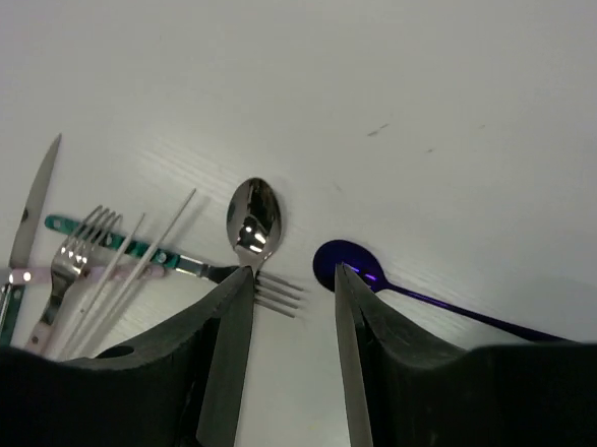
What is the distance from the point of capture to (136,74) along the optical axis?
330 mm

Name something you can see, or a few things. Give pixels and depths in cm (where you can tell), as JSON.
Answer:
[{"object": "dark blue spoon", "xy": [339, 259]}, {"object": "silver spoon", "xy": [256, 218], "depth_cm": 28.7}]

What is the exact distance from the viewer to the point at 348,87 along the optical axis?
31.5 cm

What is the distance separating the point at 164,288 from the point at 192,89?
159mm

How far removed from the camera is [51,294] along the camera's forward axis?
0.30m

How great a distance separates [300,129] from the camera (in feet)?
1.03

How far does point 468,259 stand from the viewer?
11.64 inches

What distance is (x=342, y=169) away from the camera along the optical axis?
1.015 feet

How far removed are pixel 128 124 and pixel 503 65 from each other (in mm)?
302

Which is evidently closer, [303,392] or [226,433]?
[226,433]

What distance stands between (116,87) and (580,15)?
14.79 inches

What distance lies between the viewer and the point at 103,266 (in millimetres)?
312

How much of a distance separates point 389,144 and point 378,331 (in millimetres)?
244

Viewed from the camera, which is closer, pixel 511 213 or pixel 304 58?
pixel 511 213

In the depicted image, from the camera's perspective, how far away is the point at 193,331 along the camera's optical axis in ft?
0.28

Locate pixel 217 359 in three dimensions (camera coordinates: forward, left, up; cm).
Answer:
(8.8, 1.8, -3.0)

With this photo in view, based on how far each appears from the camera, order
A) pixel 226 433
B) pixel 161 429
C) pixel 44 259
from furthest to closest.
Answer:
pixel 44 259 > pixel 226 433 > pixel 161 429

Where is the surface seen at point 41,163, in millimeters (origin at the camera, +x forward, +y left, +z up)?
(328, 209, 49)
